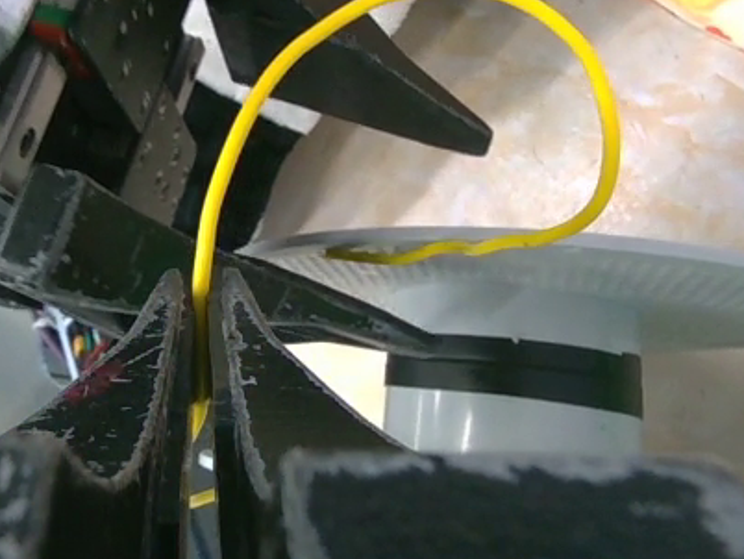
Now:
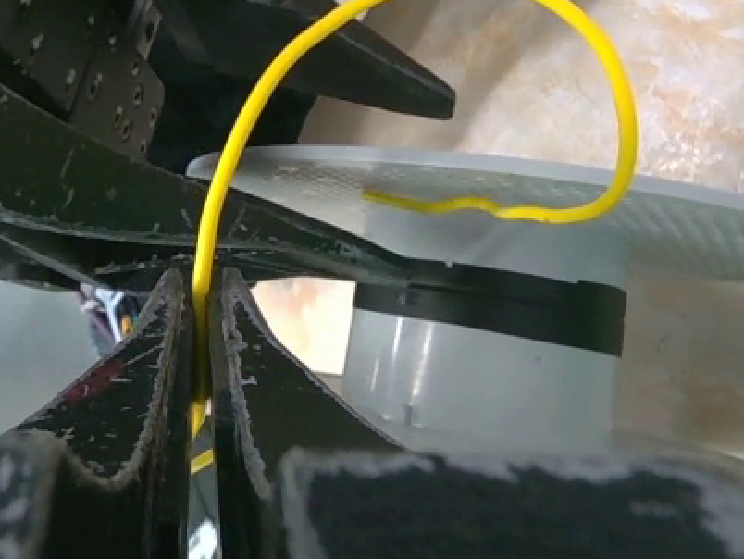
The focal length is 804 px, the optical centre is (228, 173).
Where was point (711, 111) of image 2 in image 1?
[651, 188]
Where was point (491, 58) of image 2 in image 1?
hidden
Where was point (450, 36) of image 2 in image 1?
hidden
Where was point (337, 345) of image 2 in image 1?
hidden
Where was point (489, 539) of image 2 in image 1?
on the gripper
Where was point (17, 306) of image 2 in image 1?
out of view
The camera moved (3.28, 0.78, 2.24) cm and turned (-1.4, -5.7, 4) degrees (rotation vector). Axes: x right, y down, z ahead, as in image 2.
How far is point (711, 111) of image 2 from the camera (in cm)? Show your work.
In image 1: (651, 188)
Lens distortion: small
With the camera's turn undone = (651, 188) rotated by (1.4, 5.7, -4) degrees = (759, 134)
Parallax in x = 759 - 711 = 48 px
Pixels from centre = 759 - 228 = 531 px
Depth = (focal length * move right - pixels from centre * move ahead) / parallax = (804 * 3.28 - 531 * 2.24) / 48 = (2637.12 - 1189.44) / 48 = 1447.68 / 48 = 30.2 cm
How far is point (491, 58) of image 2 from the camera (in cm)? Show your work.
In image 1: hidden, so can't triangulate
Depth ~ 39.6 cm
